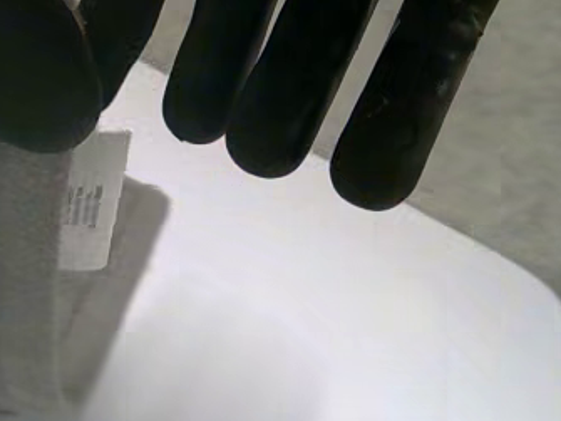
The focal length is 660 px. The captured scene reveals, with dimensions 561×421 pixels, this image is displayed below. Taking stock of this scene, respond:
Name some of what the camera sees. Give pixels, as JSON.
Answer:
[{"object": "small white label", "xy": [91, 203]}]

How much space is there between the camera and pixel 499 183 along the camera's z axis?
2.207ft

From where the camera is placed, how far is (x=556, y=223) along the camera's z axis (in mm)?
674

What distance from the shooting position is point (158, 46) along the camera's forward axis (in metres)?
0.696

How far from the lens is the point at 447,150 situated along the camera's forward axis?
2.206 ft

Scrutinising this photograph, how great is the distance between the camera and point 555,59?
62.7 cm

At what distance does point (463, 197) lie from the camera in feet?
2.244

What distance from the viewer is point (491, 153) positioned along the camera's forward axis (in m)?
0.665

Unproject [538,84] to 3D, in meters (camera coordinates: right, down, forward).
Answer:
(0.230, -0.114, 0.637)

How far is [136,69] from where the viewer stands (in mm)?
633
